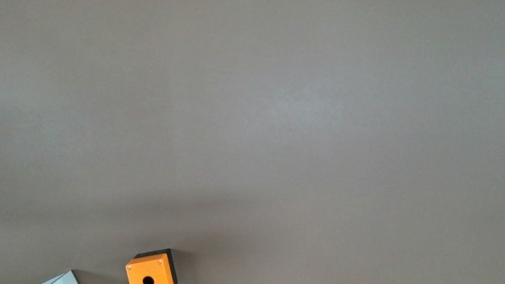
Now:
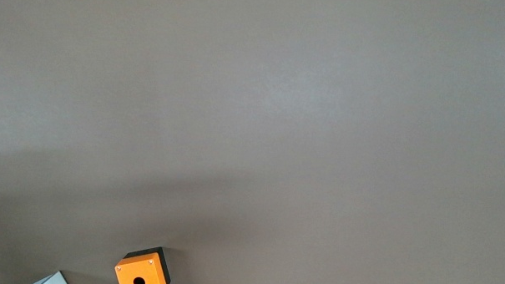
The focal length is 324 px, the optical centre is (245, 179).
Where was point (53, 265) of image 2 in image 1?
[66, 264]
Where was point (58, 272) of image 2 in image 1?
[69, 271]
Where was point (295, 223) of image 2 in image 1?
[299, 228]
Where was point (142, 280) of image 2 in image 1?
[151, 279]
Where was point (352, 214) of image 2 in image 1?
[353, 220]
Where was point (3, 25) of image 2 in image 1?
[31, 38]
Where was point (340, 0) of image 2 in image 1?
[343, 19]
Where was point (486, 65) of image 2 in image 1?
[479, 81]
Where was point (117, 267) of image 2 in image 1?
[127, 266]
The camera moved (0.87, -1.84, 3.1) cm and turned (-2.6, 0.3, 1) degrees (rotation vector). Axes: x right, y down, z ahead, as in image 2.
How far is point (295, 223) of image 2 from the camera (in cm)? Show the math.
Same point in image 1: (299, 228)
Lens distortion: small
Corrected for the turn = (299, 228) rotated by (2.6, -0.3, -1) degrees = (298, 212)
Disparity in y = 212 - 223 = -11 px
Pixels from centre = 212 - 179 = 33 px
Depth = (focal length · move down - pixels from centre · move ahead) / disparity = (324 · (-1.84) - 33 · 3.1) / (-11) = (-596.16 - 102.3) / (-11) = -698.46 / (-11) = 63.5 cm
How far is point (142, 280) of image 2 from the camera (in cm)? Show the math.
Same point in image 1: (151, 279)
Lens distortion: small
Corrected for the turn = (151, 279) rotated by (2.6, -0.3, -1) degrees = (152, 265)
Disparity in y = 265 - 280 = -15 px
Pixels from centre = 265 - 179 = 86 px
Depth = (focal length · move down - pixels from centre · move ahead) / disparity = (324 · (-1.84) - 86 · 3.1) / (-15) = (-596.16 - 266.6) / (-15) = -862.76 / (-15) = 57.5 cm
